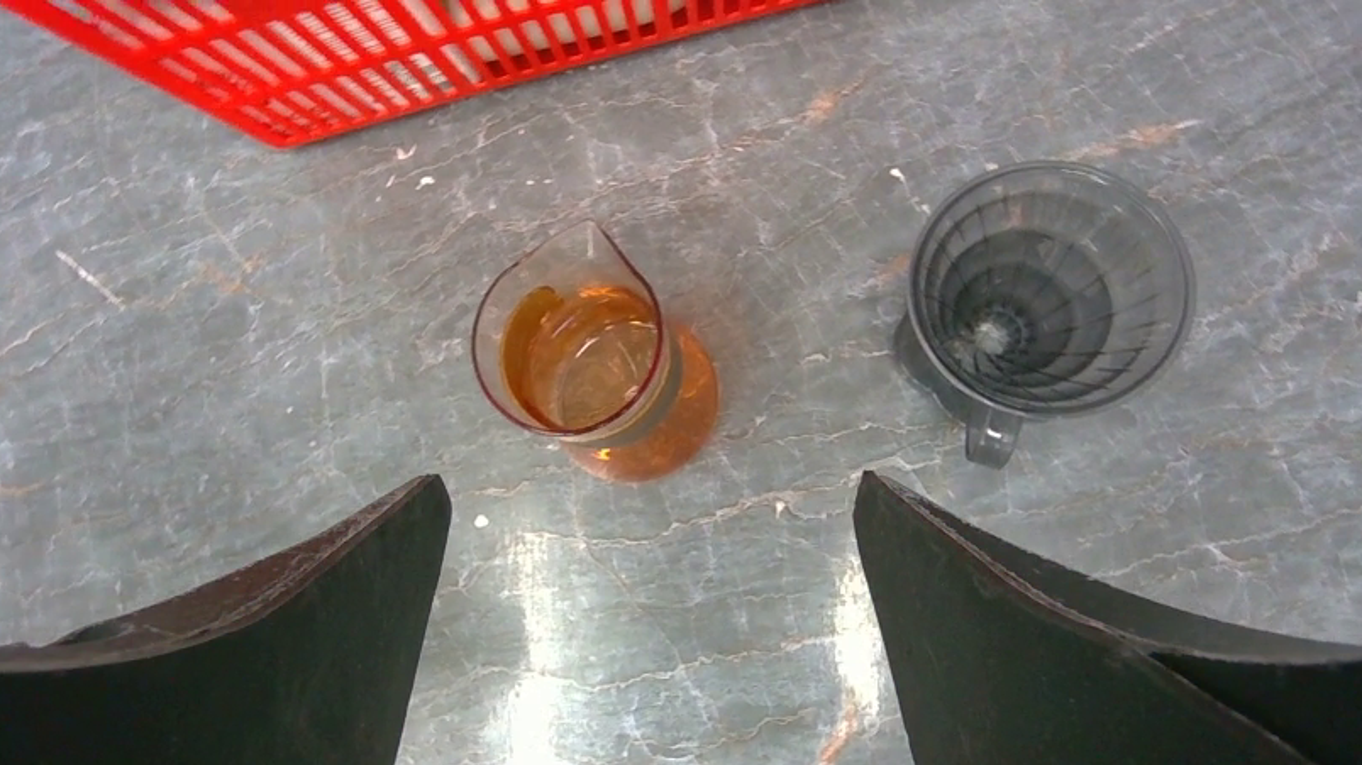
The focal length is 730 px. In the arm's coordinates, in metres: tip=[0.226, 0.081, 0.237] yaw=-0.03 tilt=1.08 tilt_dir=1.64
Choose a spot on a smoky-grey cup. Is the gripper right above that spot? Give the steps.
Smoky-grey cup: pixel (1046, 288)
Going straight down, the gripper lands at: (735, 523)
Offset right in the picture ~ 0.148 m
Offset up in the picture ~ 0.103 m
Picture right, in the arm's axes = (cos(yaw), sin(yaw)) = (cos(-0.03), sin(-0.03)) = (1.000, -0.030)
Picture up, in the arm's axes = (-sin(yaw), cos(yaw)) = (0.030, 1.000)
Move = offset right * picture right + offset up * picture up = 0.148 * (1.000, -0.030) + 0.103 * (0.030, 1.000) = (0.151, 0.099) m
Target = tip + move = (0.226, 0.081) + (0.151, 0.099) = (0.377, 0.180) m
Length of the move = sqrt(0.151**2 + 0.099**2) = 0.181 m
Lined up (within 0.02 m)? 0.181 >= 0.02, so no
